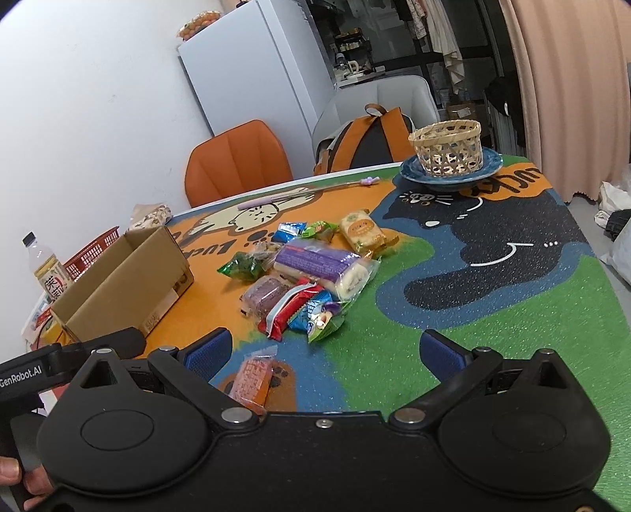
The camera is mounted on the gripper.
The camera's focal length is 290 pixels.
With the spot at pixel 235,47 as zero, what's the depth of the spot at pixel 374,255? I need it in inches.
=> Approx. -26.5 inches
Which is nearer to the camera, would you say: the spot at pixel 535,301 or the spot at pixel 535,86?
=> The spot at pixel 535,301
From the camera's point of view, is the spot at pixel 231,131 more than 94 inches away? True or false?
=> False
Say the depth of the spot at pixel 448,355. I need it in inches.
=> Approx. 3.9 inches
